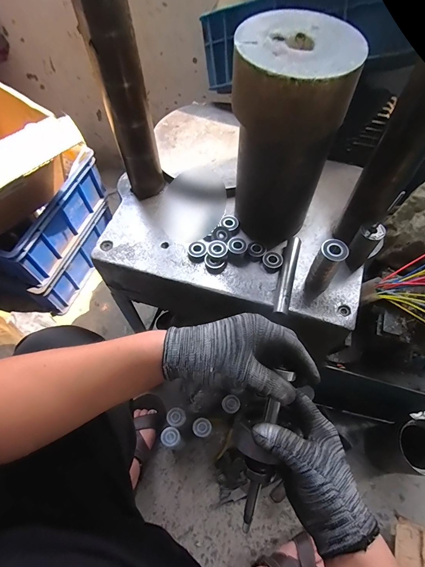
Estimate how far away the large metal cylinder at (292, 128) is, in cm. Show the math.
Endpoints: (329, 15), (249, 238)
Actual size ≈ 35.3 cm
Size in the image = √((329 - 249)² + (238 - 15)²) = 237 px
Focal length ≈ 300 px
Distance from the camera = focal length × actual size / size in the image = 300 × 35.3 / 237 = 44.7 cm
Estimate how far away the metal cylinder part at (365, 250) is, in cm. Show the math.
Endpoints: (381, 223), (350, 270)
Actual size ≈ 9.2 cm
Size in the image = √((381 - 350)² + (270 - 223)²) = 56 px
Distance from the camera = focal length × actual size / size in the image = 300 × 9.2 / 56 = 49.3 cm
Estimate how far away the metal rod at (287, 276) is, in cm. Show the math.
Endpoints: (294, 236), (279, 315)
Actual size ≈ 13.6 cm
Size in the image = √((294 - 279)² + (315 - 236)²) = 80 px
Distance from the camera = focal length × actual size / size in the image = 300 × 13.6 / 80 = 51.0 cm
